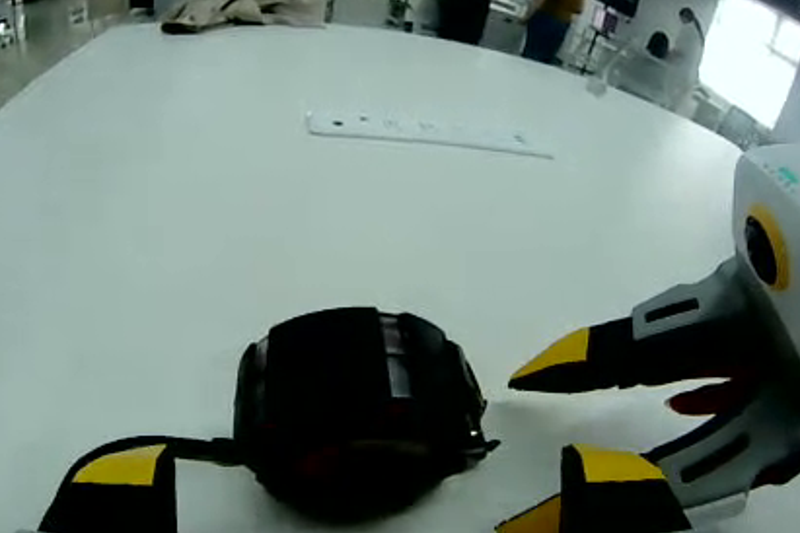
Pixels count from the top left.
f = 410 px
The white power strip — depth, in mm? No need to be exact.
414 mm
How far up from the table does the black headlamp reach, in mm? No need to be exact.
85 mm
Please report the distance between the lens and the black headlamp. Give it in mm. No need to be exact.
108 mm
